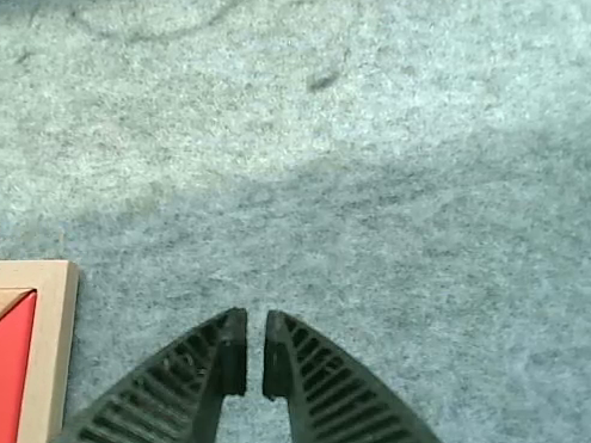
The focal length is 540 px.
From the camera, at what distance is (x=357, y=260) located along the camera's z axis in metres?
0.181

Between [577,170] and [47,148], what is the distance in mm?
189

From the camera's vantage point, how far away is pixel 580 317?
17.1 centimetres

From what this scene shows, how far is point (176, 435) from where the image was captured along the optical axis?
0.281ft

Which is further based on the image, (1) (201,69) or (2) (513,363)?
(1) (201,69)

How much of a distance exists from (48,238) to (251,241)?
73mm

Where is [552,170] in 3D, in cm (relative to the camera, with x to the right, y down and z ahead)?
(8.7, -1.7, 18.6)

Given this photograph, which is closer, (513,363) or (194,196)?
(513,363)

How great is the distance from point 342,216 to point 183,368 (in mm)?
95

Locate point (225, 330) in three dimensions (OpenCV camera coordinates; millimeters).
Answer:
(-15, 24, 116)

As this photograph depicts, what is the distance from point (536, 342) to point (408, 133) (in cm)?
8.0

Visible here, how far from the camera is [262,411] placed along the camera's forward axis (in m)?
0.168

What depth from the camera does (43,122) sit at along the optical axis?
204 mm

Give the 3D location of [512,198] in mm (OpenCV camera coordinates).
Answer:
(73, -8, 184)

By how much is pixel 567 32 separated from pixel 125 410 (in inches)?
7.76

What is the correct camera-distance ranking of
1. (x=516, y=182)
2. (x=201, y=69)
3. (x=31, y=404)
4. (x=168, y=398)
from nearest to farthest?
1. (x=168, y=398)
2. (x=31, y=404)
3. (x=516, y=182)
4. (x=201, y=69)

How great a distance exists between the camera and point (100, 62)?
21.0cm

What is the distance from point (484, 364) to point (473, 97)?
9.3 centimetres

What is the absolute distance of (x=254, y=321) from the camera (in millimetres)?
177

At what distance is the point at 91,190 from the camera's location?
194mm

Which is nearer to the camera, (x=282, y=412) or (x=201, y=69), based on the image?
(x=282, y=412)

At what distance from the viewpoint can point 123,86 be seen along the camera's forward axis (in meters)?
0.206

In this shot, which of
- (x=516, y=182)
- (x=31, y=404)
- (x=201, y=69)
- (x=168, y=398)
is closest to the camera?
(x=168, y=398)
